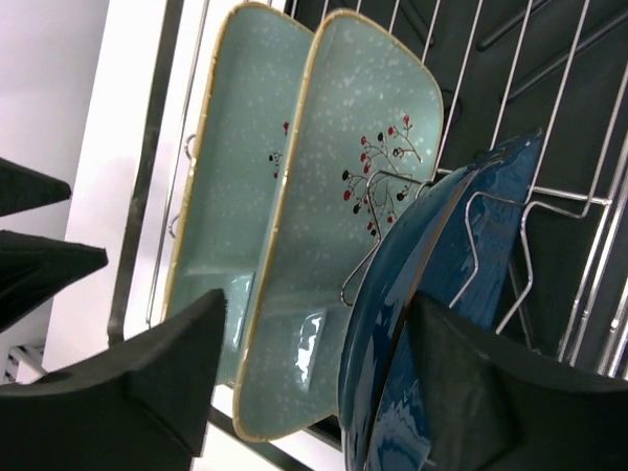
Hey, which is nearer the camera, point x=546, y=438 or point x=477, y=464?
Point x=546, y=438
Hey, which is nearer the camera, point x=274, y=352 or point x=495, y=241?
Point x=274, y=352
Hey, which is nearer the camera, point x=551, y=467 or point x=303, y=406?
Point x=551, y=467
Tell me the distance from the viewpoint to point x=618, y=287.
24.8 centimetres
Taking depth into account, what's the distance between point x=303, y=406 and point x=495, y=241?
15.6 centimetres
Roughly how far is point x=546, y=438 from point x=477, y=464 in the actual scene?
3.0 centimetres
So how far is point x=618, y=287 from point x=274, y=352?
21.4 centimetres
